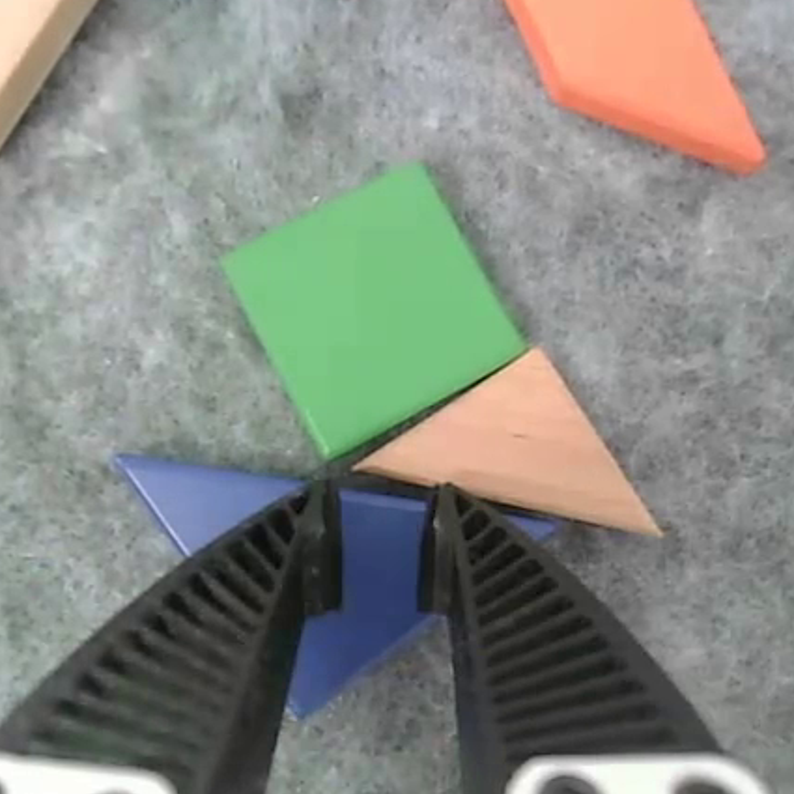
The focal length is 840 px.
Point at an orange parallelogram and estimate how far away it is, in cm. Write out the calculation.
Position in the image: (613, 28)
Opposite edges: (542, 83), (695, 8)
Apparent size = √((695 - 542)² + (83 - 8)²) = 170 px
Physical size ≈ 2.7 cm
Depth = focal length · physical size / apparent size = 840 · 2.7 / 170 = 13.3 cm
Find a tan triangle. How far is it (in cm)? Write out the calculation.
Position in the image: (510, 453)
Opposite edges: (508, 501), (542, 352)
Apparent size = √((542 - 508)² + (501 - 352)²) = 153 px
Physical size ≈ 2.4 cm
Depth = focal length · physical size / apparent size = 840 · 2.4 / 153 = 13.2 cm
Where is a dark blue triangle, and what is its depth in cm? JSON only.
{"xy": [357, 608], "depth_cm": 12.9}
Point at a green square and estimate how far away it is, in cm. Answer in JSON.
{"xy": [372, 303], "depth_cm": 13.1}
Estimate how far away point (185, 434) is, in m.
0.14
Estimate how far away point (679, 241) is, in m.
0.14
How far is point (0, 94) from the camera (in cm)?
13.2
